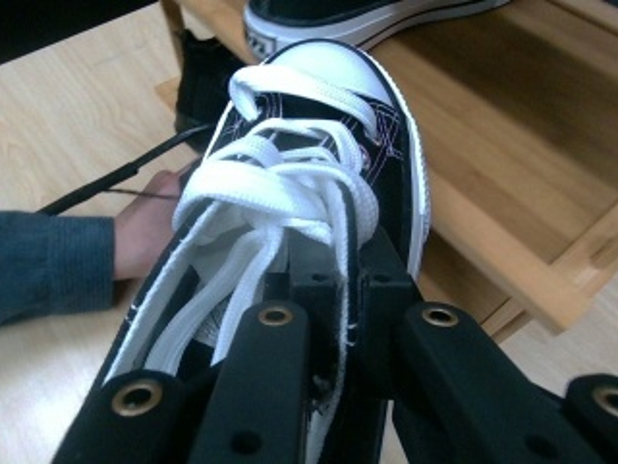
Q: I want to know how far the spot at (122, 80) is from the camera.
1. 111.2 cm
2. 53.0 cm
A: 2.
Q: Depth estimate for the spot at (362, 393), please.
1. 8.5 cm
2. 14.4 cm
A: 1.
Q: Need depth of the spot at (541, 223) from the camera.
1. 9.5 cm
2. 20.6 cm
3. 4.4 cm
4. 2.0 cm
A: 2.
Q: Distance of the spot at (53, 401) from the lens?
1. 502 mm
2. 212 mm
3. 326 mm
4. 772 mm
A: 3.
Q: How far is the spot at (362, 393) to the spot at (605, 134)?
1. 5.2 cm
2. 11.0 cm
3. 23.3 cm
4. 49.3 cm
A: 3.
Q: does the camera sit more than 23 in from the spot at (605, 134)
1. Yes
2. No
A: 2.
